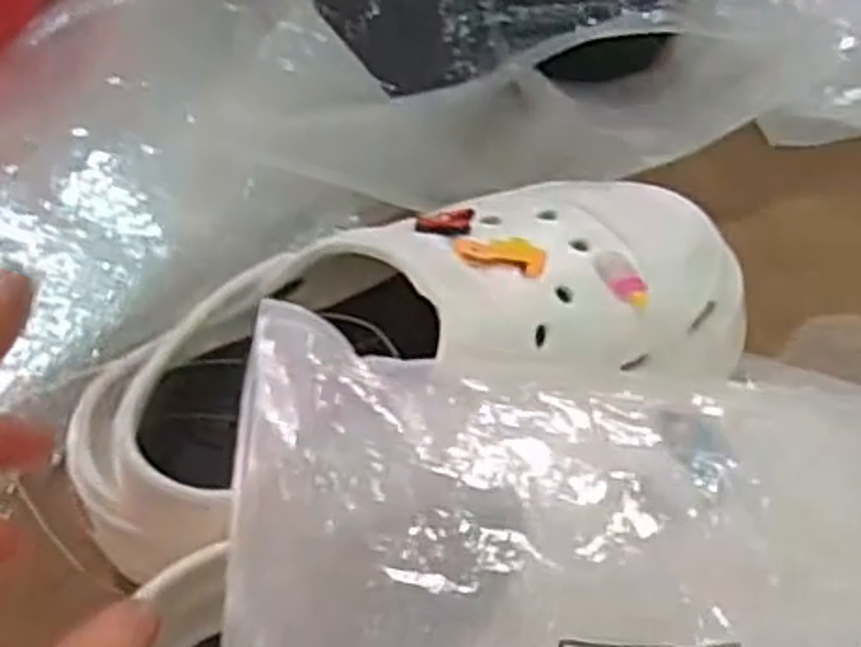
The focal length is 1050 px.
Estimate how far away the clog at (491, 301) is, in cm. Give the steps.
Endpoints: (65, 467), (722, 237)
Real size ≈ 24.9 cm
Apparent size = √((722 - 65)² + (467 - 237)²) = 696 px
Distance = focal length × real size / apparent size = 1050 × 24.9 / 696 = 37.6 cm
